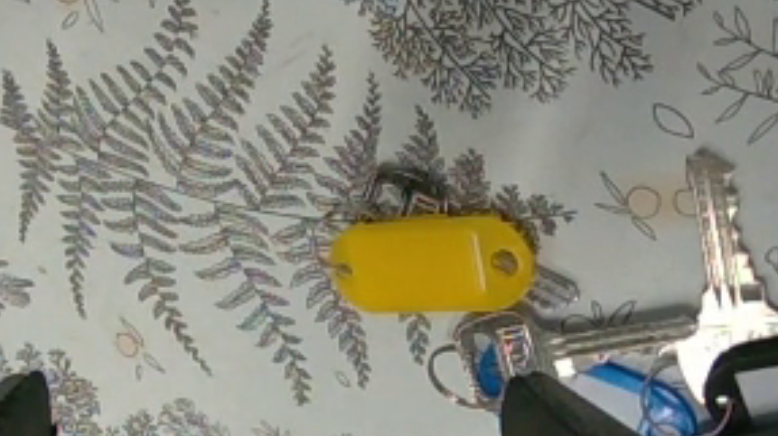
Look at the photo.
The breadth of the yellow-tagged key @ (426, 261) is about two centimetres.
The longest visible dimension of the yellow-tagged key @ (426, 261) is five centimetres.
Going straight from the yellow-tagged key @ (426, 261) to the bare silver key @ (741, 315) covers seven centimetres.
